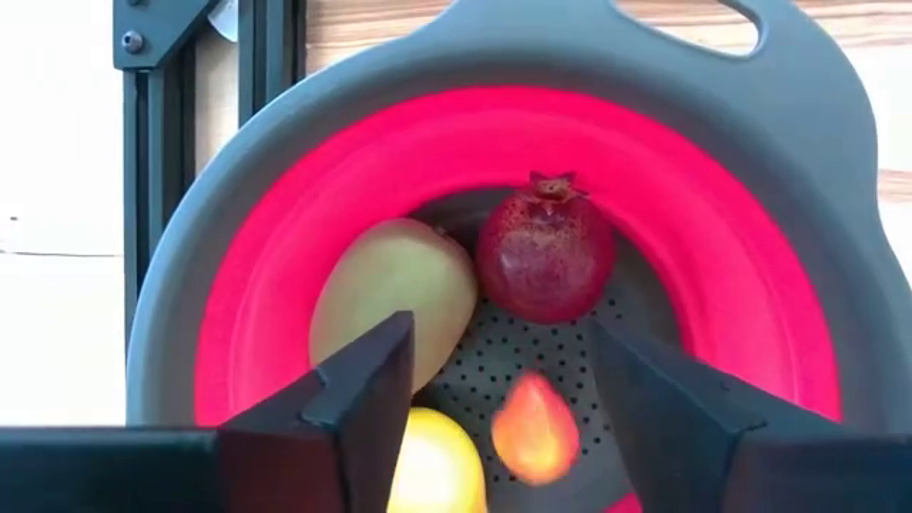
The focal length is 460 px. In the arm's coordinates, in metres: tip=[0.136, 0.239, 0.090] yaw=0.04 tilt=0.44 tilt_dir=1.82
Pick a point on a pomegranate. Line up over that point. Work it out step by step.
Pomegranate: pixel (545, 260)
Where the gripper would land: (504, 322)
Error right in the image ~ 0.014 m
Error up in the image ~ 0.022 m
Image right, in the arm's axes = (cos(yaw), sin(yaw)) = (cos(0.04), sin(0.04)) = (0.999, 0.040)
Image up, in the arm's axes = (-sin(yaw), cos(yaw)) = (-0.040, 0.999)
Move = error right * image right + error up * image up = 0.014 * (0.999, 0.040) + 0.022 * (-0.040, 0.999) = (0.013, 0.023) m
New position = tip + move = (0.136, 0.239) + (0.013, 0.023) = (0.149, 0.262) m
Length of the move = sqrt(0.013**2 + 0.023**2) = 0.026 m
Lined up to begin with (within 0.02 m)? 0.026 >= 0.02, so no
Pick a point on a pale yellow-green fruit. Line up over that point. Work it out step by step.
Pale yellow-green fruit: pixel (392, 291)
Where the gripper would land: (504, 322)
Error right in the image ~ -0.038 m
Error up in the image ~ 0.013 m
Image right, in the arm's axes = (cos(yaw), sin(yaw)) = (cos(0.04), sin(0.04)) = (0.999, 0.040)
Image up, in the arm's axes = (-sin(yaw), cos(yaw)) = (-0.040, 0.999)
Move = error right * image right + error up * image up = -0.038 * (0.999, 0.040) + 0.013 * (-0.040, 0.999) = (-0.038, 0.011) m
New position = tip + move = (0.136, 0.239) + (-0.038, 0.011) = (0.098, 0.250) m
Length of the move = sqrt((-0.038)**2 + 0.011**2) = 0.040 m
Lined up to begin with (within 0.02 m)? 0.040 >= 0.02, so no
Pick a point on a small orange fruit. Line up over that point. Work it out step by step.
Small orange fruit: pixel (535, 426)
Where the gripper would land: (504, 322)
Error right in the image ~ 0.012 m
Error up in the image ~ -0.037 m
Image right, in the arm's axes = (cos(yaw), sin(yaw)) = (cos(0.04), sin(0.04)) = (0.999, 0.040)
Image up, in the arm's axes = (-sin(yaw), cos(yaw)) = (-0.040, 0.999)
Move = error right * image right + error up * image up = 0.012 * (0.999, 0.040) + (-0.037) * (-0.040, 0.999) = (0.013, -0.036) m
New position = tip + move = (0.136, 0.239) + (0.013, -0.036) = (0.149, 0.203) m
Length of the move = sqrt(0.013**2 + (-0.036)**2) = 0.038 m
Lined up to begin with (within 0.02 m)? 0.038 >= 0.02, so no
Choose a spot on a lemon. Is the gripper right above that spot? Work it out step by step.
Lemon: pixel (428, 462)
Where the gripper would land: (504, 322)
Error right in the image ~ -0.027 m
Error up in the image ~ -0.048 m
Image right, in the arm's axes = (cos(yaw), sin(yaw)) = (cos(0.04), sin(0.04)) = (0.999, 0.040)
Image up, in the arm's axes = (-sin(yaw), cos(yaw)) = (-0.040, 0.999)
Move = error right * image right + error up * image up = -0.027 * (0.999, 0.040) + (-0.048) * (-0.040, 0.999) = (-0.025, -0.049) m
New position = tip + move = (0.136, 0.239) + (-0.025, -0.049) = (0.111, 0.190) m
Length of the move = sqrt((-0.025)**2 + (-0.049)**2) = 0.055 m
Lined up (within 0.02 m)? 0.055 >= 0.02, so no
